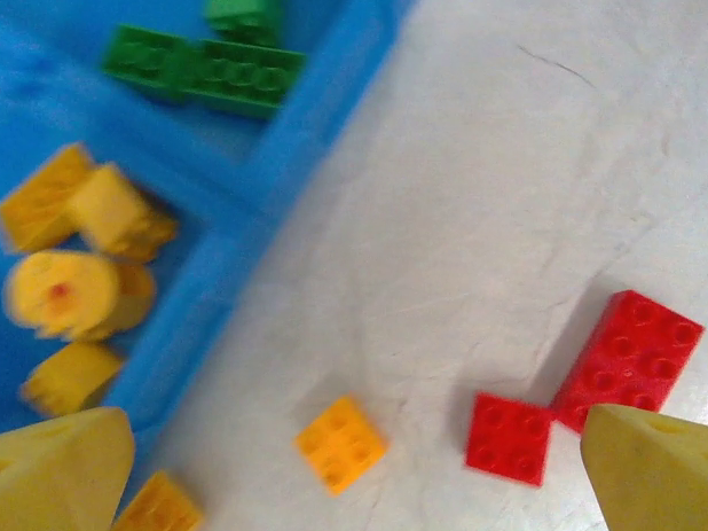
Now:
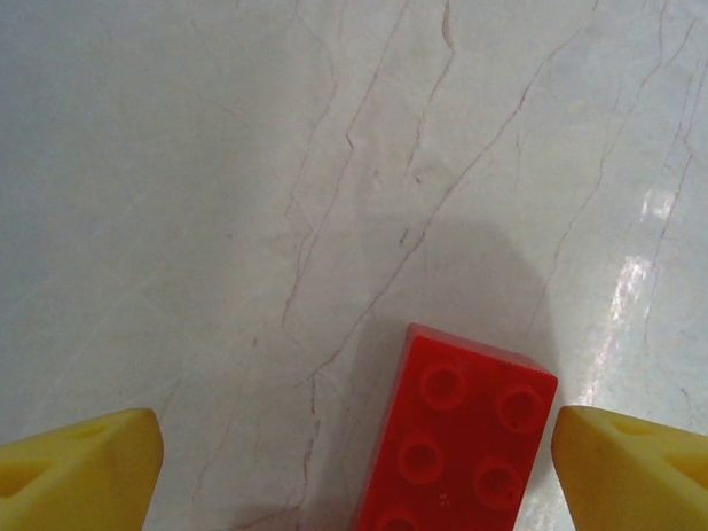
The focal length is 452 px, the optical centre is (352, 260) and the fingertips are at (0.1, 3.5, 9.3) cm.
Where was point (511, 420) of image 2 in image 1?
[677, 339]
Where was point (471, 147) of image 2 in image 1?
[669, 208]
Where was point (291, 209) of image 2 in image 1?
[557, 218]
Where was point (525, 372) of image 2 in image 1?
[688, 318]
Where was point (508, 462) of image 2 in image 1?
[672, 358]
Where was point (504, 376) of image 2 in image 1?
[676, 317]
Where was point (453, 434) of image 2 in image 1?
[643, 339]
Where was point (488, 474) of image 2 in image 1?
[660, 362]
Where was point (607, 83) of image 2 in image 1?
out of view
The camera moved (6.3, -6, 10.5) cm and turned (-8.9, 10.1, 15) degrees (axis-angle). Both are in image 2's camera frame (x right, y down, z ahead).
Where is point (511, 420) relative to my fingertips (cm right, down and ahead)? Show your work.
Match in image 1: (677, 339)
Lens distortion: small
Corrected for the turn = (677, 339) rotated by (8.9, -10.1, -15) degrees = (569, 196)
Parallax in y = 196 - 420 = -224 px
Pixels from centre = 196 - 260 = -64 px
Depth = (focal length * move down - pixels from centre * move ahead) / parallax = (452 * (-6) - (-64) * 10.5) / (-224) = (-2712 - (-672)) / (-224) = -2040 / (-224) = 9.1 cm
Right of the camera = (x - centre x) * depth / focal length = (511 - 352) * 9.1 / 452 = 3.2 cm
Down from the camera = (y - centre y) * depth / focal length = (420 - 260) * 9.1 / 452 = 3.2 cm
From the fingertips = (right, down, depth) - fingertips = (3.2, 3.2, 9.1) - (0.1, 3.5, 9.3) = (3.1, -0.3, -0.2) cm
Between the fingers? maybe
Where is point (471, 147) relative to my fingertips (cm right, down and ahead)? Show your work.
Match in image 1: (669, 208)
Lens distortion: too large to triangulate
Estimated depth ≈ 11.3 cm
Right of the camera = (x - centre x) * depth / focal length = (471 - 352) * 11.3 / 452 = 3.0 cm
Down from the camera = (y - centre y) * depth / focal length = (147 - 260) * 11.3 / 452 = -2.8 cm
From the fingertips = (right, down, depth) - fingertips = (3.0, -2.8, 11.3) - (0.1, 3.5, 9.3) = (2.9, -6.3, 2.0) cm
Between the fingers? no
